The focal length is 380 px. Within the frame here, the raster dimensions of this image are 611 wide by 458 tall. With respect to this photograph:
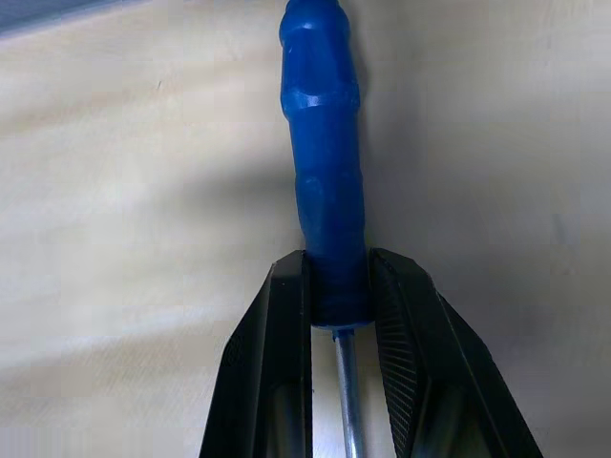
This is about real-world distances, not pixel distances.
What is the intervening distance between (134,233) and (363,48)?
0.09 m

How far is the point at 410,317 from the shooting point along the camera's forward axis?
0.07 metres

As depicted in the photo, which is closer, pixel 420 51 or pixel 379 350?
pixel 379 350

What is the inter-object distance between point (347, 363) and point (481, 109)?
80mm

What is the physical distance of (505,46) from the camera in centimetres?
10.8

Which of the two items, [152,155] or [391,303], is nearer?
[391,303]

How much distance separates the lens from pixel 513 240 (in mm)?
101

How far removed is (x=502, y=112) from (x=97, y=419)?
5.80 inches

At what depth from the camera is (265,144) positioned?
112 millimetres

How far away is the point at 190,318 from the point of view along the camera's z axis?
4.32 inches

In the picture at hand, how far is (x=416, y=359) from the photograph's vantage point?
0.202 feet

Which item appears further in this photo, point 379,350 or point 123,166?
point 123,166

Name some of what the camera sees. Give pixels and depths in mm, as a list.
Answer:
- slim blue-handled screwdriver (326,191): 90 mm

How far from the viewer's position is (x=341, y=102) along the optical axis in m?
0.09

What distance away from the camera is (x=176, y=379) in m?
0.11

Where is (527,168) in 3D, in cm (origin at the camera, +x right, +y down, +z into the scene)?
(6.2, -1.8, 10.3)

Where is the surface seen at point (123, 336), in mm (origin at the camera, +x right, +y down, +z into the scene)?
(-54, 31, 112)

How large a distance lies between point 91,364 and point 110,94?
0.09 metres
